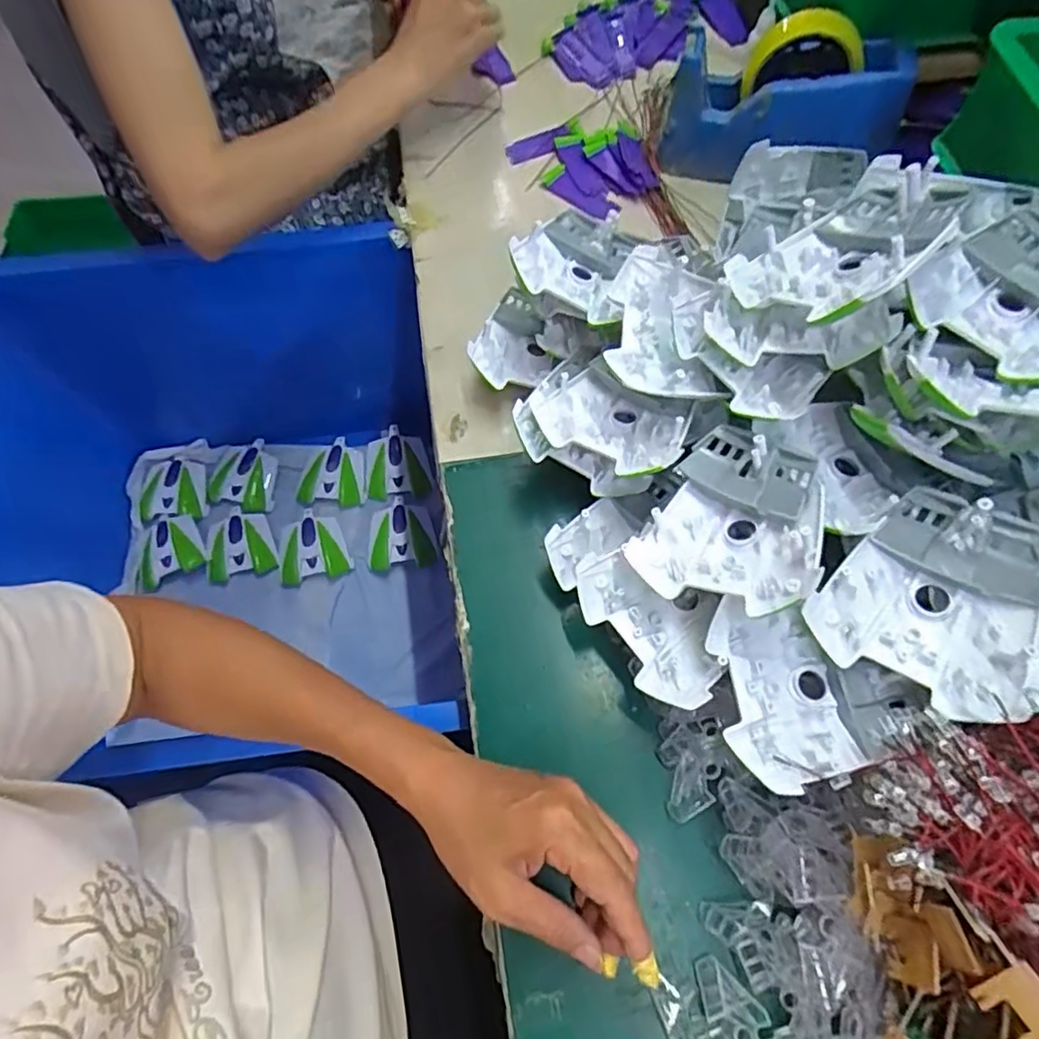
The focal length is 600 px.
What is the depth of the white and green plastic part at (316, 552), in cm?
82.7
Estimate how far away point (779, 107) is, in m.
0.487
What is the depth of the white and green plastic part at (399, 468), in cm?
87.3
